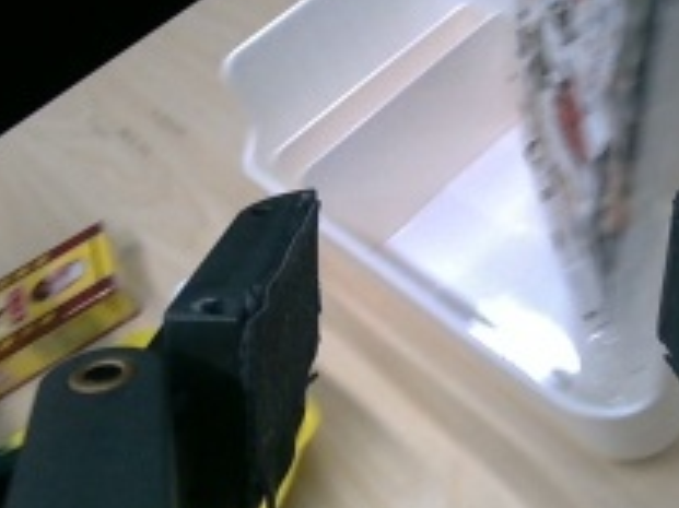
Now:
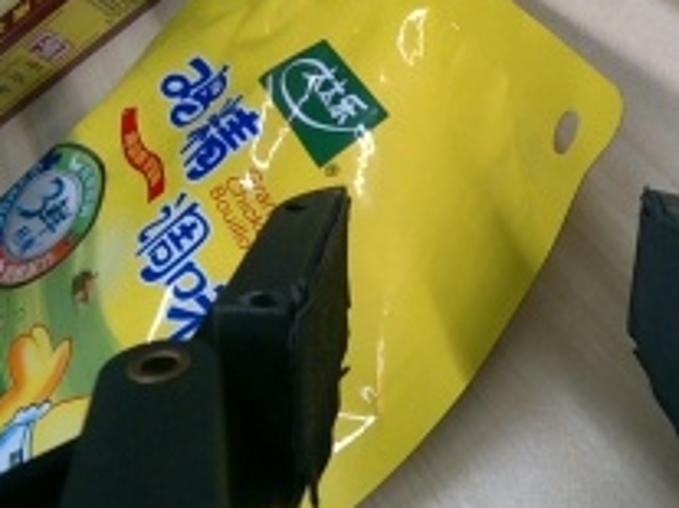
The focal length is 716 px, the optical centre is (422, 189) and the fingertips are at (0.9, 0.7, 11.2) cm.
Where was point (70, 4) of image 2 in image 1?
[21, 352]
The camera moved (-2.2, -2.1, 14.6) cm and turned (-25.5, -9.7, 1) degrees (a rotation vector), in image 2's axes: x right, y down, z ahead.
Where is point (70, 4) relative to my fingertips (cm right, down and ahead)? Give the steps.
In image 1: (21, 352)
Lens distortion: small
With the camera's turn undone = (21, 352) rotated by (25.5, 9.7, -1) degrees = (169, 33)
Parallax in x = 169 − 70 = 99 px
Pixels from centre = 169 − 422 = -253 px
Depth = (focal length × move right − pixels from centre × move ahead) ÷ parallax = (716 × (-2.2) − (-253) × 14.6) ÷ 99 = (-1575.2 − (-3693.8)) ÷ 99 = 2118.6 ÷ 99 = 21.4 cm
Right of the camera ≈ -10.6 cm
Down from the camera ≈ -5.6 cm
From the fingertips = (right, down, depth) − fingertips = (-10.6, -5.6, 21.4) − (0.9, 0.7, 11.2) = (-11.5, -6.3, 10.2) cm
Between the fingers? no
